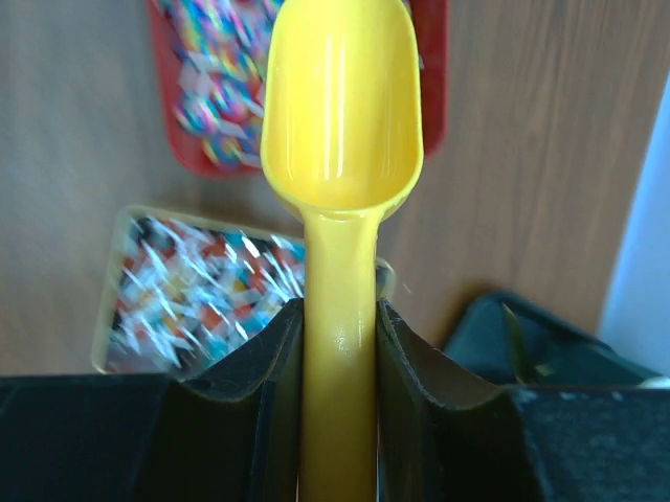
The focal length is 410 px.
Operator: Need to know the nearer one: pixel [0, 301] or pixel [466, 192].
Robot: It's pixel [0, 301].
Operator: Please tell me the depth of pixel [631, 255] as seen from the camera.
Robot: 46.2 centimeters from the camera.
Operator: Depth of pixel [385, 325] from the viewer?
Robot: 11.4 centimeters or so.
Operator: Where along the depth axis is pixel [507, 265], counting from the camera?
Robot: The depth is 41.5 centimeters.
Operator: Find the distance between pixel [535, 184] and the camera.
Robot: Roughly 40.2 centimeters.
Operator: how far is it pixel [484, 349] to pixel [466, 192]
Robot: roughly 16.7 centimeters
Operator: What's the depth of pixel [484, 349] in this frame?
Robot: It's about 42.8 centimeters away.
Operator: Distance between pixel [631, 255] and pixel [385, 325] please
Robot: They're about 47.0 centimeters apart.
